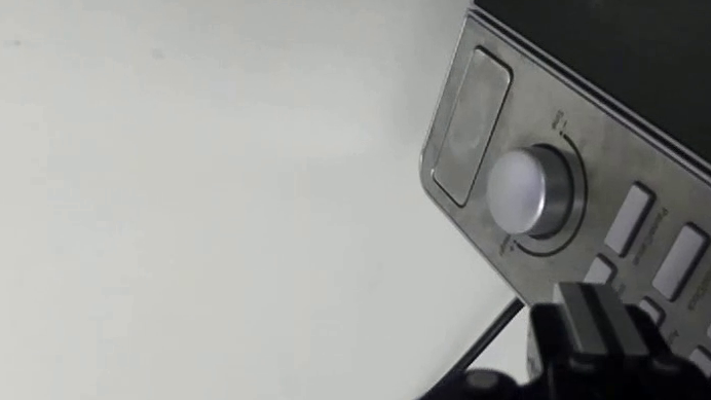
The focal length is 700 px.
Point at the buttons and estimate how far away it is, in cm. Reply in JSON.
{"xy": [681, 262], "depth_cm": 20.2}
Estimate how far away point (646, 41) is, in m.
0.209
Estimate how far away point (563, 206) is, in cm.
23.4
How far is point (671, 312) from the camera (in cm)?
20.6
